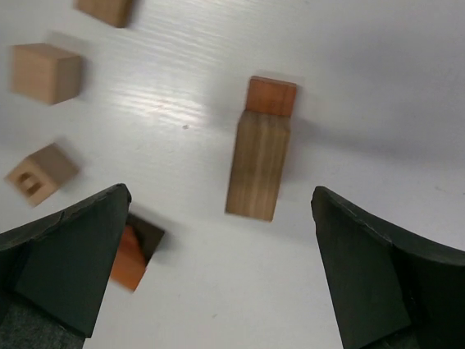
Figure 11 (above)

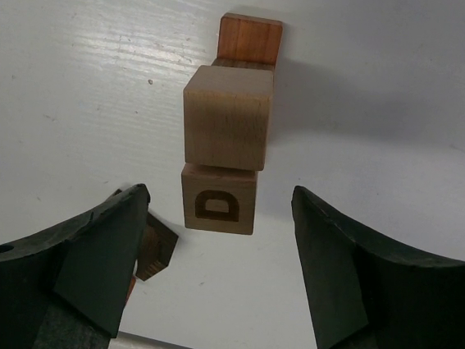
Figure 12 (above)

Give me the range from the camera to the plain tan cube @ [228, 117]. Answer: 111 mm
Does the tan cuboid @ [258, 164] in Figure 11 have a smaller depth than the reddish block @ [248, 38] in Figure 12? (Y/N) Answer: N
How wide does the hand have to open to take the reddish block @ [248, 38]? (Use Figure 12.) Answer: 29 mm
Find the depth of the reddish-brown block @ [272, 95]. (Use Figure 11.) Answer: 197 mm
